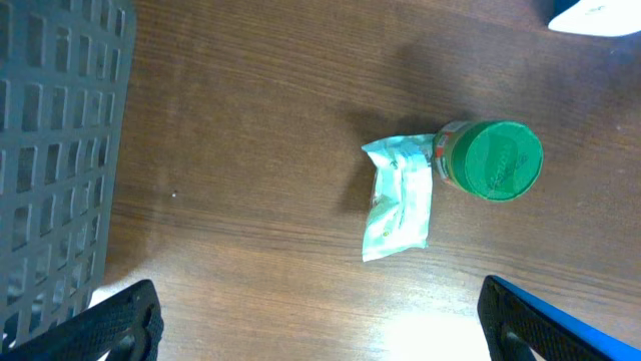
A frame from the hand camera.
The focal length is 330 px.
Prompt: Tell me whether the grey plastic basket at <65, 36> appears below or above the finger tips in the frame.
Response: above

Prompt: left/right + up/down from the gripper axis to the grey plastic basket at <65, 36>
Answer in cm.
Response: 16.9 cm left, then 6.4 cm up

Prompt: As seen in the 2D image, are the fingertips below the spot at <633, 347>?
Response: no

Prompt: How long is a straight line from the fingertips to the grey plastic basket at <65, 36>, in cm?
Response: 24.3 cm

